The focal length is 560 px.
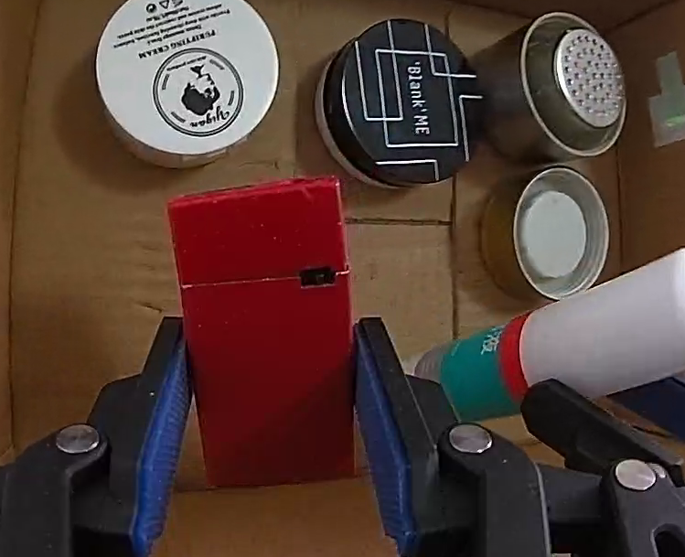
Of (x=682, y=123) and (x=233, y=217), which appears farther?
(x=682, y=123)

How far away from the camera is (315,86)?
231mm

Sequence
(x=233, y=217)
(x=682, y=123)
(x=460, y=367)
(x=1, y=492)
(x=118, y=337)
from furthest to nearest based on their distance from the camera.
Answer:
1. (x=682, y=123)
2. (x=118, y=337)
3. (x=460, y=367)
4. (x=233, y=217)
5. (x=1, y=492)

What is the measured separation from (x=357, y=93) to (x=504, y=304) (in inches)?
4.99

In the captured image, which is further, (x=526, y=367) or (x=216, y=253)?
(x=526, y=367)

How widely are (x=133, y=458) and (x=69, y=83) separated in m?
0.18

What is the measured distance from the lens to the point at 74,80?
195 mm

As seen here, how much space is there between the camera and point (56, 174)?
19.5 cm

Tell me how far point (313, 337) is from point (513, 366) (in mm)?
76

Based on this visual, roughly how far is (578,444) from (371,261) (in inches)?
5.18

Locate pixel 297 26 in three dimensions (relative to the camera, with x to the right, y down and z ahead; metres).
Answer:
(-0.018, -0.110, 0.228)

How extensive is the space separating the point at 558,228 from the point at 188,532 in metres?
0.20

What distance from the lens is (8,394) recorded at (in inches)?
7.36

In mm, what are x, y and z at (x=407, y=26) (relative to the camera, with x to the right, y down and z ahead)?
(30, -106, 221)

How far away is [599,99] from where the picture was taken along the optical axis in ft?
0.72

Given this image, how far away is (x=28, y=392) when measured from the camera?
0.19m

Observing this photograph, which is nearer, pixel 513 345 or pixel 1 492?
pixel 1 492

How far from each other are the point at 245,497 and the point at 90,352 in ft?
0.28

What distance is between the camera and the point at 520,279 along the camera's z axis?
0.826 feet

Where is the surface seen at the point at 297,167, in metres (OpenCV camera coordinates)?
(-0.019, -0.046, 0.231)

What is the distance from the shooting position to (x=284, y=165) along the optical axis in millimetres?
229

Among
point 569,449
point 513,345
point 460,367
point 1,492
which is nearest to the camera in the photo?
point 1,492

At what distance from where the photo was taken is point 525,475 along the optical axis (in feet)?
0.25
